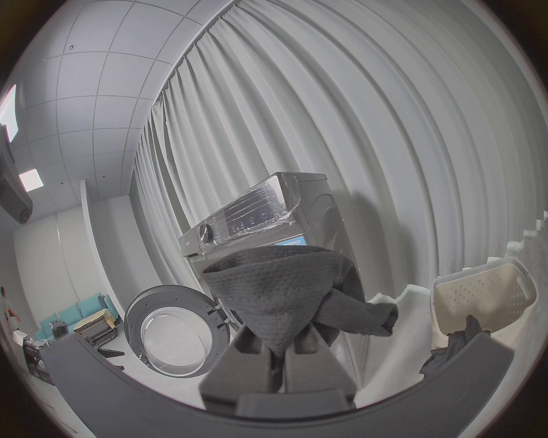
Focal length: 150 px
Is point (149,262) farther from the camera than point (286,136)? Yes.
please estimate depth for point (181,180)
Report lengths in cm. A rough figure will do. Number only. 134
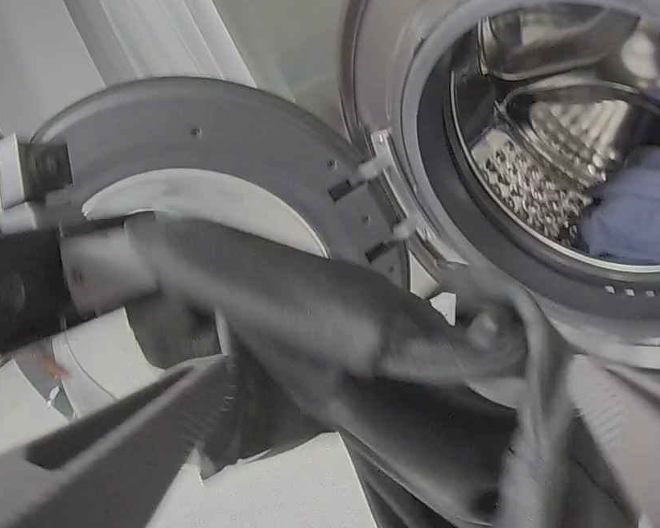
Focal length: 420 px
Is point (88,129) farther from the camera than point (43,165)? Yes.
please estimate depth for point (601,200)
Report lengths in cm. A rough figure will do. Number only. 48
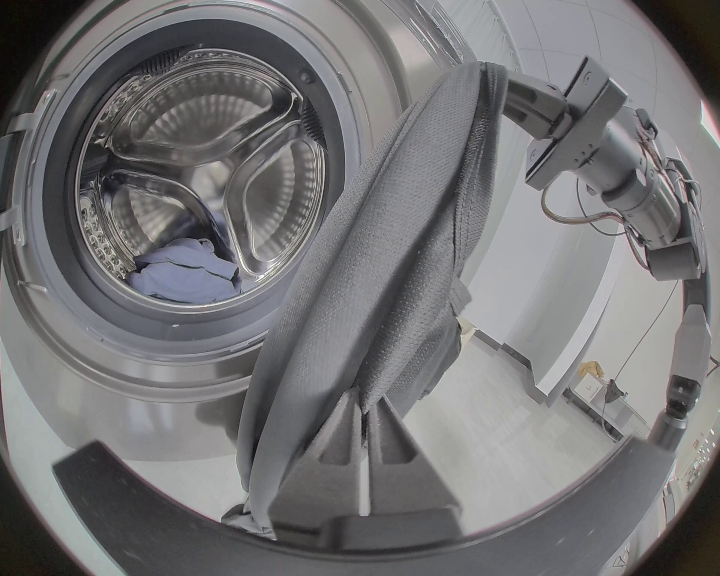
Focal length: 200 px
Is the drum seen at (203,157) farther from the camera than point (493,247)? No.
please estimate depth for point (240,376)
Report lengths in cm. A rough figure will do. Number only. 21
